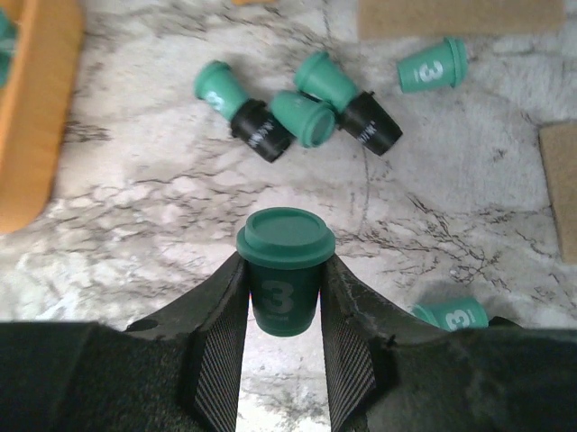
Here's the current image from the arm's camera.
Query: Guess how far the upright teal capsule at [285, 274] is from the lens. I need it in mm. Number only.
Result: 122
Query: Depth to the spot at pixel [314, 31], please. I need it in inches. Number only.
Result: 11.5
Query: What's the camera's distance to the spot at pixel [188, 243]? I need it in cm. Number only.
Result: 28.7
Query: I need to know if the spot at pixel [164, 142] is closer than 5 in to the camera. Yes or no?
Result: No
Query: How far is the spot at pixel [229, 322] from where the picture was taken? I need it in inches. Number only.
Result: 3.7
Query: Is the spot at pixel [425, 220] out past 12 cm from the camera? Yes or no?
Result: Yes
